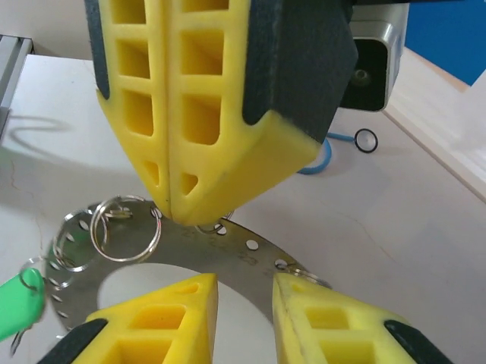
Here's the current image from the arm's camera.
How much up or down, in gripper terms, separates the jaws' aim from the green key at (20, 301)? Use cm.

1.6 cm down

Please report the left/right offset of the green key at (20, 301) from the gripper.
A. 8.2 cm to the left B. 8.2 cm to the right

A

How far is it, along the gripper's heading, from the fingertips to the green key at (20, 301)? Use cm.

0.8 cm

